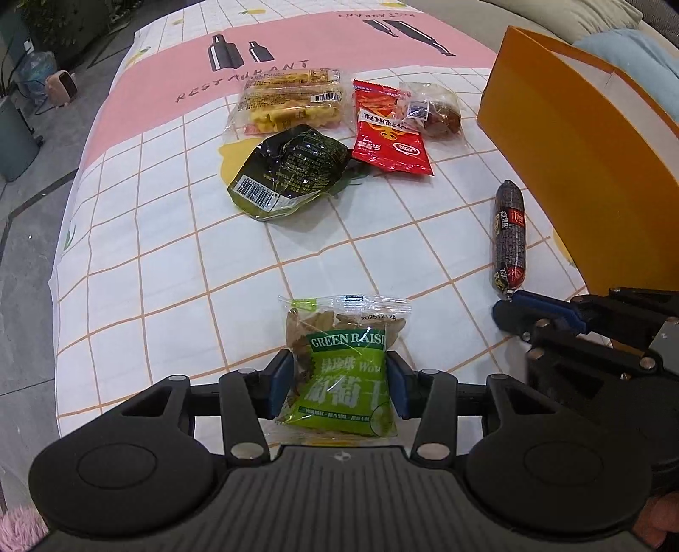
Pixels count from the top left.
1. distance the red packet seen at x=388, y=131 and the dark green packet seen at x=284, y=174
Report lengths in metres. A rough figure will do.
0.10m
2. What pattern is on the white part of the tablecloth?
A grid of thin orange-brown lines
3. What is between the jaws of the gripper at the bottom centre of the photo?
A green and clear raisin packet
4. Quick one: the green raisin packet seen at x=343, y=369 or the sausage seen at x=509, y=237, which is farther out from the camera?
the sausage
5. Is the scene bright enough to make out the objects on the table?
Yes, the scene is evenly lit and the objects on the table are easy to make out.
